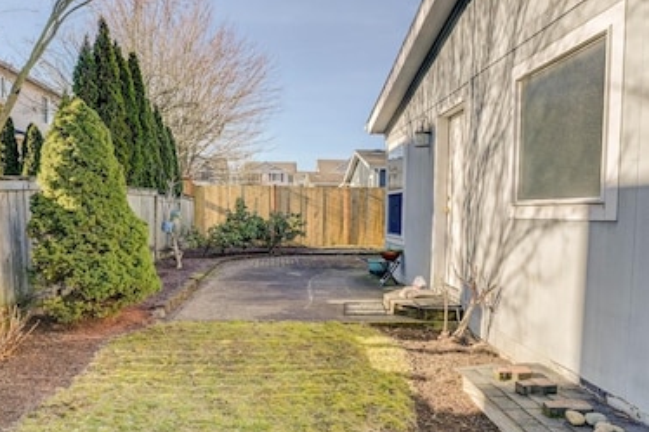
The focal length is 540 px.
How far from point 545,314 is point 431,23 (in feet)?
13.9

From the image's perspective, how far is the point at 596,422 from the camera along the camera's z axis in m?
2.82

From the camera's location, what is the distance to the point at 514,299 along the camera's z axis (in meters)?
4.47

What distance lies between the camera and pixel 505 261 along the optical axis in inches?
185

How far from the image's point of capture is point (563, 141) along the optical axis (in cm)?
393

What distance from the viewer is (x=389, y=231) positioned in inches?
397

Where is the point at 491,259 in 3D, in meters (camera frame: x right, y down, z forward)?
(1.51, 0.41, 5.05)

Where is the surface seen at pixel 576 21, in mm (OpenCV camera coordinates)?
(1608, -1240, 3681)

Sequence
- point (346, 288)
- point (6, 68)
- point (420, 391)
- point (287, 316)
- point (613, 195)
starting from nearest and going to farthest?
point (613, 195) < point (420, 391) < point (287, 316) < point (346, 288) < point (6, 68)

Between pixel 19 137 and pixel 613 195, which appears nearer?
pixel 613 195

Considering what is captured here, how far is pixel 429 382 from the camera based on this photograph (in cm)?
410

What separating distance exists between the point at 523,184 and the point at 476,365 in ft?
4.95

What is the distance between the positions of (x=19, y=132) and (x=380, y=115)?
50.8ft

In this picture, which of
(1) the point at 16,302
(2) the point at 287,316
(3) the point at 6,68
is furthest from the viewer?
(3) the point at 6,68

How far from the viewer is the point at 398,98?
9.54 m

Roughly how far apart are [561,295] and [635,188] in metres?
1.03

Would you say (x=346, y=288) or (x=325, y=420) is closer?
(x=325, y=420)

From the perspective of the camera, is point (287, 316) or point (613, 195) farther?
point (287, 316)

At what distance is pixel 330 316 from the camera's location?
6220mm

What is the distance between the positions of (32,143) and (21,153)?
169 cm

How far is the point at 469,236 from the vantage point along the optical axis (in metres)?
5.77

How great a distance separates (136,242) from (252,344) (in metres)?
1.73

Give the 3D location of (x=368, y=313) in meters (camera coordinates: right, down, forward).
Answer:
(0.50, 1.13, 6.27)
